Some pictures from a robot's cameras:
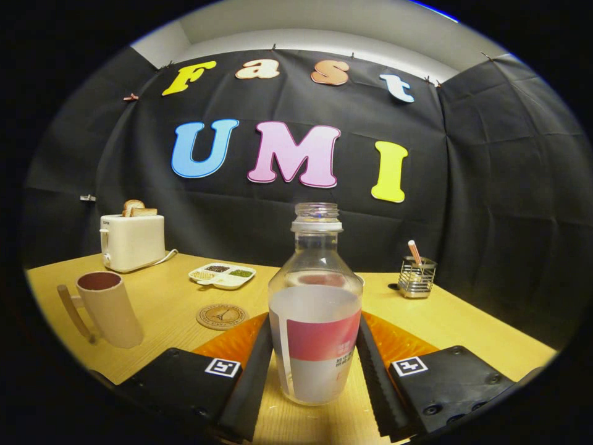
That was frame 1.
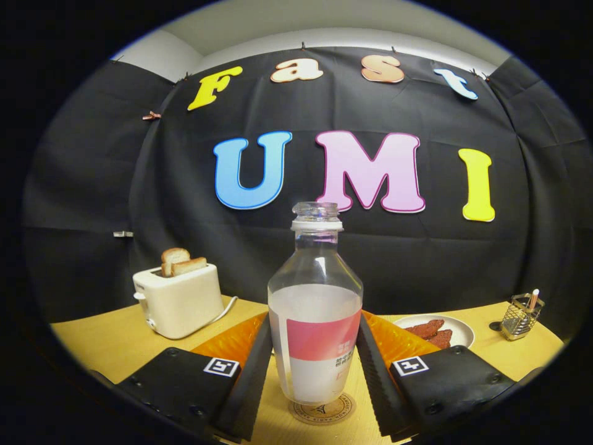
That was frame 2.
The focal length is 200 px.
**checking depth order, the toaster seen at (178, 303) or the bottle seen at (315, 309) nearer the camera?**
the bottle

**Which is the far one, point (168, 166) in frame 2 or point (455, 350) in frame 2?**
point (168, 166) in frame 2

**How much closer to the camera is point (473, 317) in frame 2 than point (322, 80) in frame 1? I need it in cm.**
44.2 cm

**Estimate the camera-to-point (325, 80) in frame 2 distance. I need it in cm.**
64.0 cm

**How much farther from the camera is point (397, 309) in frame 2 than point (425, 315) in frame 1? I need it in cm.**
26.3 cm

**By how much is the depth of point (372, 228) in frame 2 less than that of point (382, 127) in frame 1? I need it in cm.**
16.7 cm

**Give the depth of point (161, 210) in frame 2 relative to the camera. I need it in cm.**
86.9 cm

